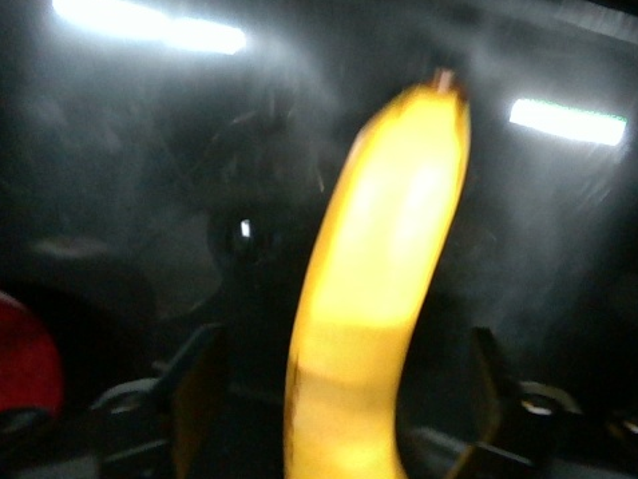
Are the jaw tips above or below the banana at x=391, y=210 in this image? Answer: below
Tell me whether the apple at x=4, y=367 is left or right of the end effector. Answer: left
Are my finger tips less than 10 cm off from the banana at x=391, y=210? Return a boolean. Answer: true
